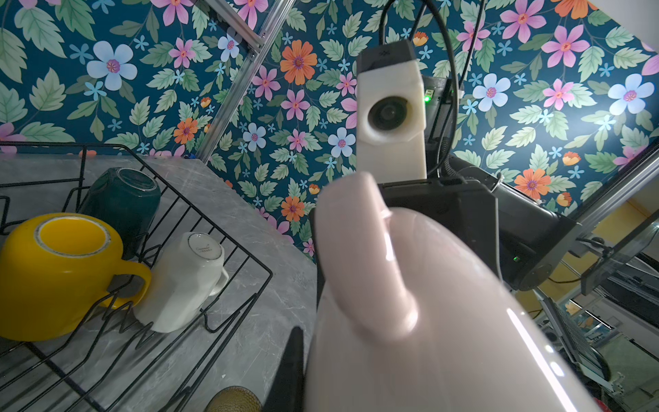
<question>Can the hand, opened 4 inches, get around the white mug seen at x=188, y=273?</question>
<answer>yep</answer>
<question>Compare the depth of the yellow mug seen at x=60, y=253 and the white mug seen at x=188, y=273; which is closer to the camera? Tell me briefly.</question>
<answer>The yellow mug is closer.</answer>
<question>How far back from the lens is the dark green mug seen at x=122, y=201? Tell me briefly.</question>
<answer>Close to 11.5 inches.</answer>
